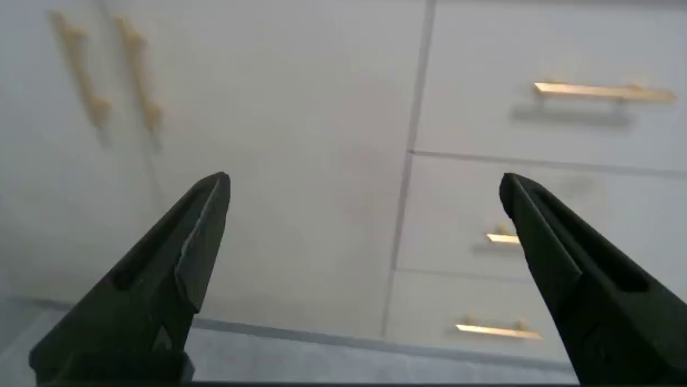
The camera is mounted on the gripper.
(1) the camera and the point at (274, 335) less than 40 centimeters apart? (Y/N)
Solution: N
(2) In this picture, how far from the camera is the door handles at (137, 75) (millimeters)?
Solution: Maybe 503 millimeters.
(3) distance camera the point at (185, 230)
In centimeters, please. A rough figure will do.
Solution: The depth is 10 centimeters.
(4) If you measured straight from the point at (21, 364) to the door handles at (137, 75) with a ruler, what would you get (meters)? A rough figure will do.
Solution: Looks like 0.73 meters.
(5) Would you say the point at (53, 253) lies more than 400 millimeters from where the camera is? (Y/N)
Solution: Y
